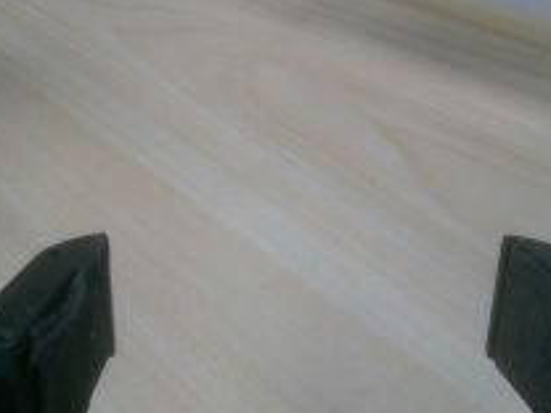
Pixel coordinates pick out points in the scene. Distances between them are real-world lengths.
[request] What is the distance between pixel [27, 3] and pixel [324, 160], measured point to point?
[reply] Approx. 0.230 metres
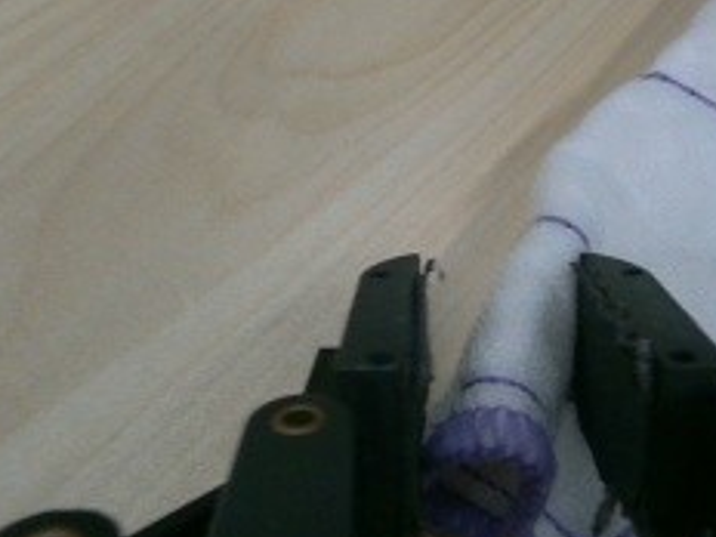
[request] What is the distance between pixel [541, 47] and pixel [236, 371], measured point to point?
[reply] Approx. 0.096 metres
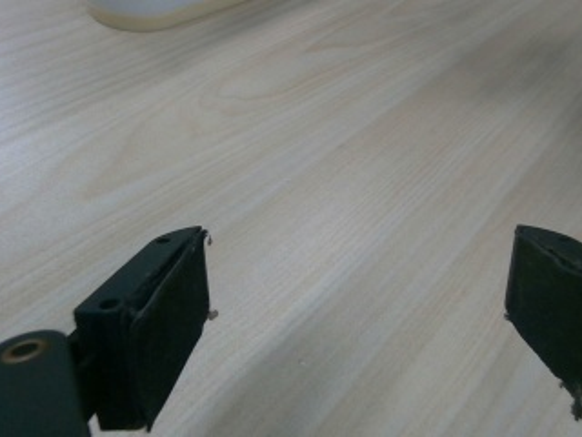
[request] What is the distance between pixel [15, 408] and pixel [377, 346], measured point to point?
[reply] Approx. 0.117 metres
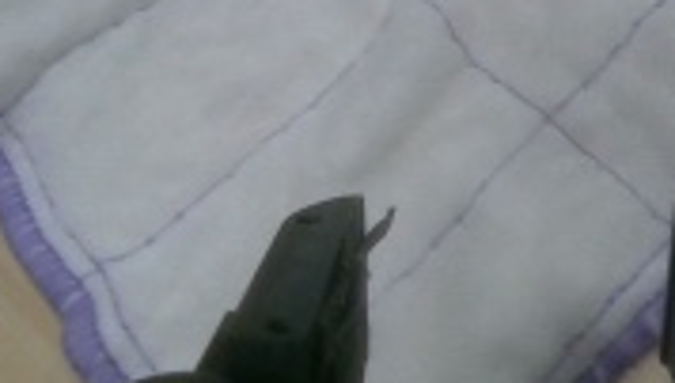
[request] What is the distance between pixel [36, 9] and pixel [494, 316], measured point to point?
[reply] Approx. 0.126 metres
